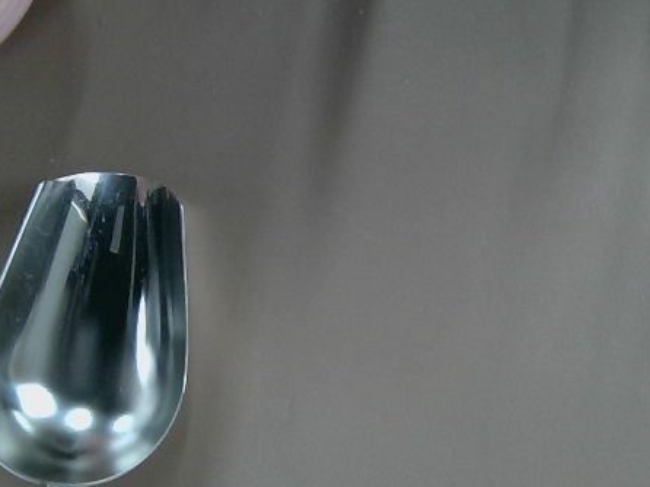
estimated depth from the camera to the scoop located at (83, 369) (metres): 0.311
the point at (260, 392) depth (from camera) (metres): 0.337
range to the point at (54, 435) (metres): 0.307
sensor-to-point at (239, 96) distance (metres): 0.341
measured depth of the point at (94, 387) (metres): 0.311
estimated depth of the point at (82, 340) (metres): 0.312
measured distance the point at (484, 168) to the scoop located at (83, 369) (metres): 0.217
